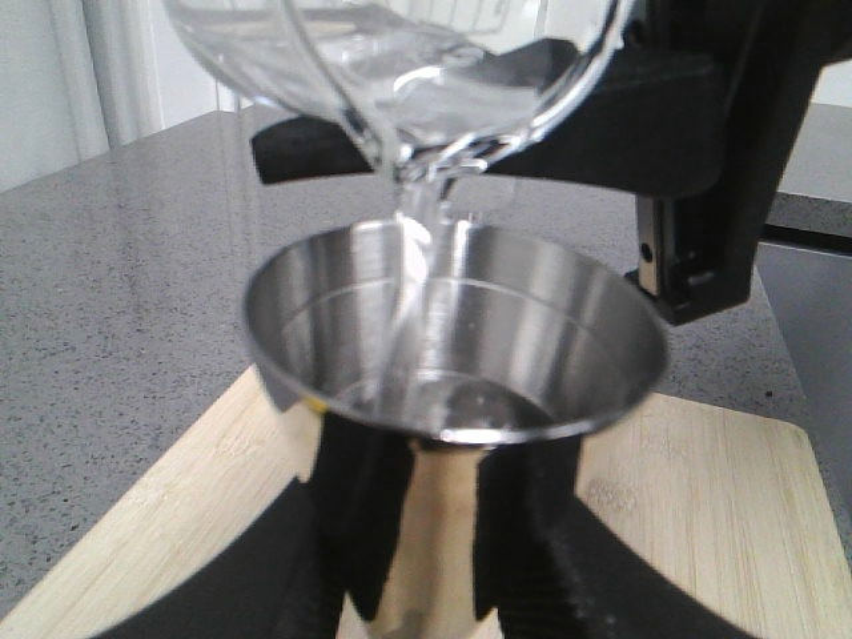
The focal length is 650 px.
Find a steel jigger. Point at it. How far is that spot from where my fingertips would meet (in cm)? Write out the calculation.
Where the fingertips would meet: pixel (424, 479), depth ≈ 11.6 cm
Steel jigger: pixel (439, 489), depth ≈ 5.9 cm
Forward = object depth − fingertip depth = 5.9 − 11.6 = -5.7 cm
Right of the fingertips ≈ 0.2 cm
Down from the fingertips ≈ -1.5 cm
Total distance = √(forward² + right² + down²) = √((-5.7)² + 0.2² + (-1.5)²) = 5.9 cm
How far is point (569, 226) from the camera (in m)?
0.596
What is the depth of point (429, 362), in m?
0.098
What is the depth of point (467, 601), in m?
0.078
